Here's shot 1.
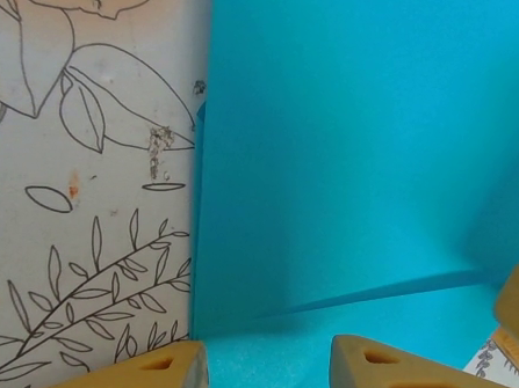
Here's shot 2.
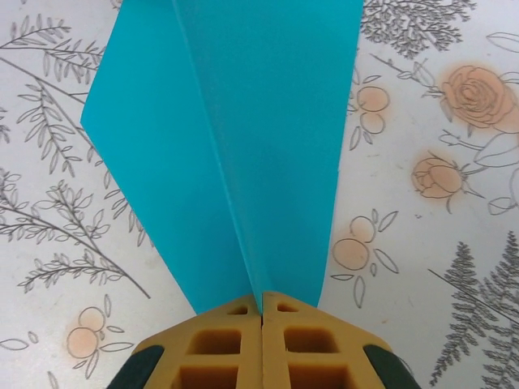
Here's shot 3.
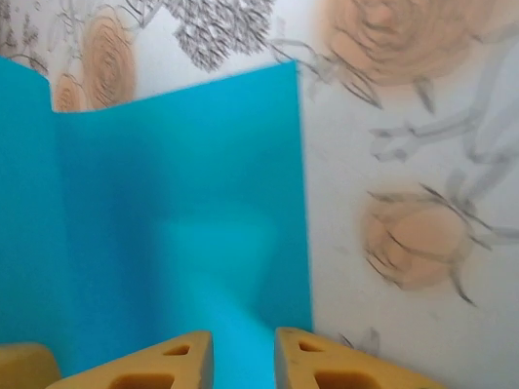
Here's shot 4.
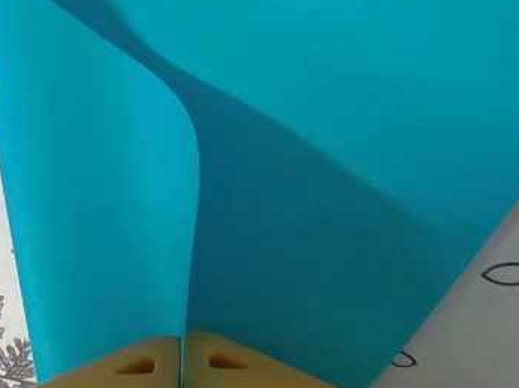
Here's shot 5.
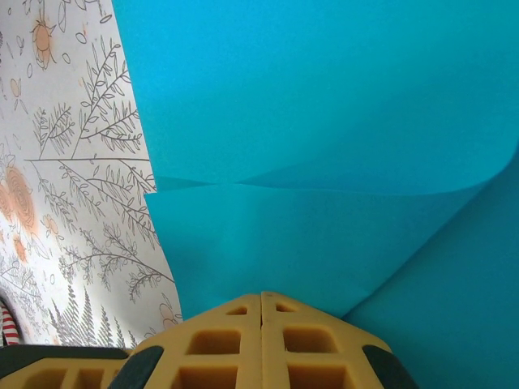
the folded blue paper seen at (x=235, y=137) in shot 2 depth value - 0.116 metres
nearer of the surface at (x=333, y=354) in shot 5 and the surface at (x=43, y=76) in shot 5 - The surface at (x=333, y=354) in shot 5
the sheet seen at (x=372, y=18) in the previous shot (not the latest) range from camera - 0.085 metres
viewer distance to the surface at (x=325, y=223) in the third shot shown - 0.081 metres
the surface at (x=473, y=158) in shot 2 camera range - 0.122 metres
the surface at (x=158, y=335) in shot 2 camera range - 0.068 metres
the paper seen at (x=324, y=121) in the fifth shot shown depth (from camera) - 0.069 metres
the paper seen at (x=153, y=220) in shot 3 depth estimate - 0.119 metres
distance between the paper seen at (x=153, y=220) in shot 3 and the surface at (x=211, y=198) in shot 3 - 0.028 metres
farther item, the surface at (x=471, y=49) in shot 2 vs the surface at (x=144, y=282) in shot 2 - The surface at (x=471, y=49) in shot 2
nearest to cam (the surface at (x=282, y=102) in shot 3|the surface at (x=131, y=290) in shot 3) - The surface at (x=282, y=102) in shot 3
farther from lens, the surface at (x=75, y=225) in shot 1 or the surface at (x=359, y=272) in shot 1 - The surface at (x=359, y=272) in shot 1
